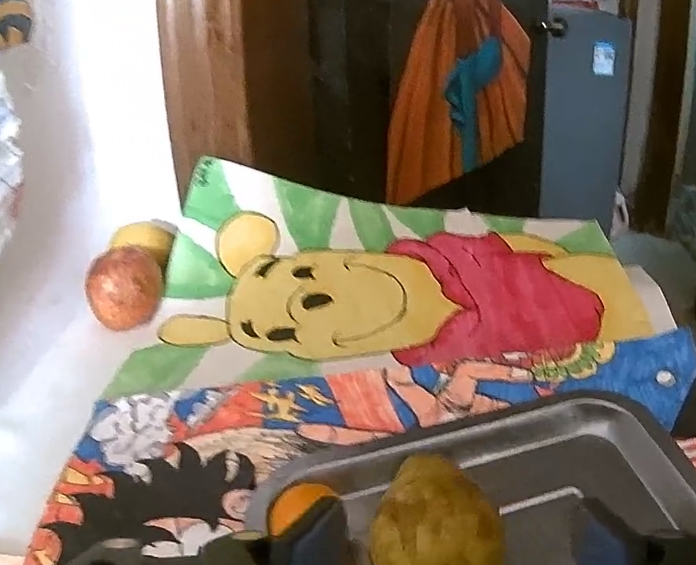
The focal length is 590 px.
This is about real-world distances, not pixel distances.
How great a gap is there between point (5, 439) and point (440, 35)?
2.646 feet

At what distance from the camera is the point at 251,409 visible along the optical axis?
32.4 centimetres

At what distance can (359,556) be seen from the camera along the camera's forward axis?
0.755 ft

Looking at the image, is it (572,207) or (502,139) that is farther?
(572,207)

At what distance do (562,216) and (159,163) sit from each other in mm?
1571

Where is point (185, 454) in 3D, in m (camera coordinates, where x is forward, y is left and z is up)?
(0.306, 0.093, -0.092)

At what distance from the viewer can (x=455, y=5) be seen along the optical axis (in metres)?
0.879

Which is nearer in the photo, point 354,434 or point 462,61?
point 354,434

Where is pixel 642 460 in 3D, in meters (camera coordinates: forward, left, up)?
(0.242, -0.139, -0.083)

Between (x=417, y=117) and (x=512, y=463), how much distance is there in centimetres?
69.5

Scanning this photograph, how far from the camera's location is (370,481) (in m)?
0.266

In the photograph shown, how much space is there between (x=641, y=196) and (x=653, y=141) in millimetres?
244

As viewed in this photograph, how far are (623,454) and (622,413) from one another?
22mm

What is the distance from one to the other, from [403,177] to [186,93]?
45.5 cm

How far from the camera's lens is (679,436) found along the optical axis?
25.7cm

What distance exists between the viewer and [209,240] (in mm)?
492

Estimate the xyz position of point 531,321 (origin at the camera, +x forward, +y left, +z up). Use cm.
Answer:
(40.0, -13.0, -2.6)

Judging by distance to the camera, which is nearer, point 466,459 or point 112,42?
point 466,459

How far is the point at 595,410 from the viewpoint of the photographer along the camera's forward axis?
27.3 cm

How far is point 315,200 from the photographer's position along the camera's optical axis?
1.734ft

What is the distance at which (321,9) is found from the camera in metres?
0.634

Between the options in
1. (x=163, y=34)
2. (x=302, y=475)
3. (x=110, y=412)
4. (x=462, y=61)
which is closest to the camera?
(x=302, y=475)

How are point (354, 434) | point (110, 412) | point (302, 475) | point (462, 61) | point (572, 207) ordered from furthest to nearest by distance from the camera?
point (572, 207) → point (462, 61) → point (110, 412) → point (354, 434) → point (302, 475)
